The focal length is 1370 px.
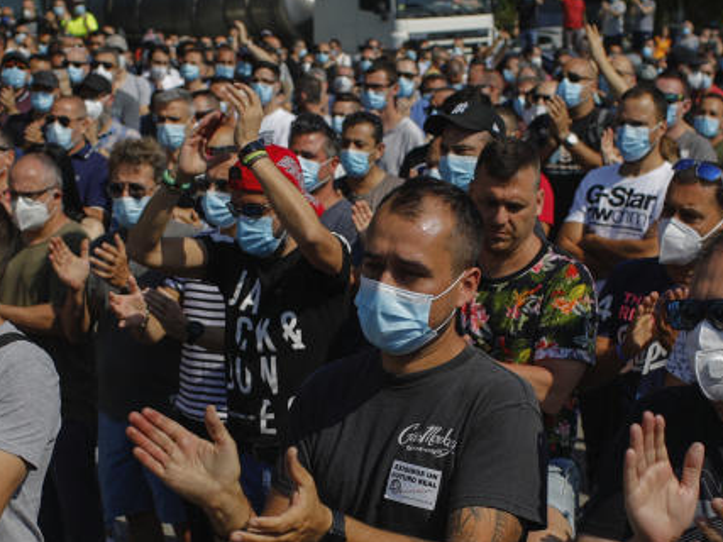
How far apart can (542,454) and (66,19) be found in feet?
94.5

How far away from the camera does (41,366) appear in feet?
11.9

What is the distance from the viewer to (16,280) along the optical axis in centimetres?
646

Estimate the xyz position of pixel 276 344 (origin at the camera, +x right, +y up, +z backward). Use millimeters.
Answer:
(-311, -271, -5013)

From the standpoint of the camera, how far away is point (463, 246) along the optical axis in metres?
3.24

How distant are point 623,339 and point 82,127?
20.2ft

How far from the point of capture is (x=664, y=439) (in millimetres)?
2716

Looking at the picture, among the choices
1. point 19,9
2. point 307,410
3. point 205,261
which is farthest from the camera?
point 19,9

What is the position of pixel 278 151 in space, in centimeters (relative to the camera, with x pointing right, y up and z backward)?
(-33, 47, -544)

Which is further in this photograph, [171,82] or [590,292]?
[171,82]

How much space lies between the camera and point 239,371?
512cm

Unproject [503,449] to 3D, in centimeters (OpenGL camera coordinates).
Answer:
(31, -39, -294)

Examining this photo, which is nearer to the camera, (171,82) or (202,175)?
(202,175)

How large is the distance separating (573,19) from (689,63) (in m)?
10.2

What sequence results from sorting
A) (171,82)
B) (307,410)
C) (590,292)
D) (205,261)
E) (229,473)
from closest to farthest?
(229,473), (307,410), (590,292), (205,261), (171,82)

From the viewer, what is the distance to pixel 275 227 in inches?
201

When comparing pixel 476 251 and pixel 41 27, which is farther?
pixel 41 27

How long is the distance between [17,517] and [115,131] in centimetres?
850

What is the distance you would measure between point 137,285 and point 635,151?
2.87 meters

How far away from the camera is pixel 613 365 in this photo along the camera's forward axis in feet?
16.2

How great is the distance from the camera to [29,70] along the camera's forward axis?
1708cm

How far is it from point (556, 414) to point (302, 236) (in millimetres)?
1066

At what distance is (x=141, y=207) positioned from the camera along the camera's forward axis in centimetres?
675
